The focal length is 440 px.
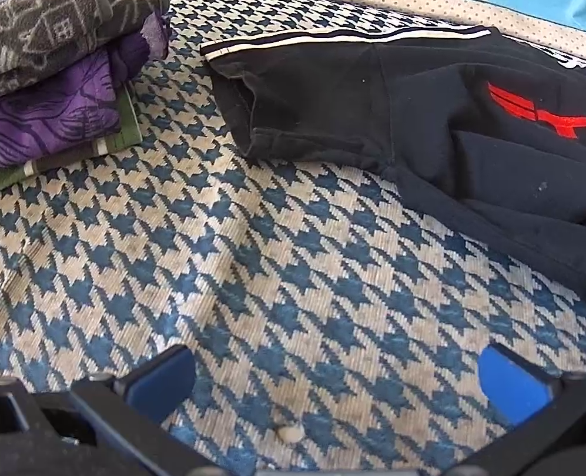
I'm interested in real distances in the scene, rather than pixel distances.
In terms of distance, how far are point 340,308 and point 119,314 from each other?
0.096 metres

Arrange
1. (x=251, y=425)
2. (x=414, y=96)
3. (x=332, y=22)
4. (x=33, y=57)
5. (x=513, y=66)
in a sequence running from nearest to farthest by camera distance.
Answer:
(x=251, y=425) < (x=33, y=57) < (x=414, y=96) < (x=513, y=66) < (x=332, y=22)

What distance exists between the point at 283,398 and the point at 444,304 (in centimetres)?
8.4

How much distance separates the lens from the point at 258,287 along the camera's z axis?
7.54 inches

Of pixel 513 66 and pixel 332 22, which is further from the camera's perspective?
pixel 332 22

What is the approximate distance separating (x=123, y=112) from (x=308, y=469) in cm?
22.3

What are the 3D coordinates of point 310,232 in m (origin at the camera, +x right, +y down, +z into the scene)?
(0.008, -0.003, 0.214)

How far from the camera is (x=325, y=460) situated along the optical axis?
0.144 meters

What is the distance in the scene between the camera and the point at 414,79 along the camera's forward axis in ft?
0.889

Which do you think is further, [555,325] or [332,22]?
[332,22]

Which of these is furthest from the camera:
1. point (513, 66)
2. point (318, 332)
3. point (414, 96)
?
point (513, 66)

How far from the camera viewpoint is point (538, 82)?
0.282 m

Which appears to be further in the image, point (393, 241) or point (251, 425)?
point (393, 241)

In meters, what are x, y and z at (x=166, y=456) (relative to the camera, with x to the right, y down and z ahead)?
(-0.022, 0.036, 0.066)

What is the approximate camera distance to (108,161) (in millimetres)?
246

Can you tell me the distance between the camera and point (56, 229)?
0.209 metres

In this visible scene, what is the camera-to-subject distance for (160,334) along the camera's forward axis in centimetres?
17.3

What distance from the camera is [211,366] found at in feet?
0.540

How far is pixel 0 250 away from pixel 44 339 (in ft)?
0.215

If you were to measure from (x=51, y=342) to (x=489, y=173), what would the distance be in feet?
0.748

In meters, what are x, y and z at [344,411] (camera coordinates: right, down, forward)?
(0.018, 0.065, 0.156)

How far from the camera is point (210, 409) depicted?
15.4cm

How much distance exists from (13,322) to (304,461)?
0.143 m
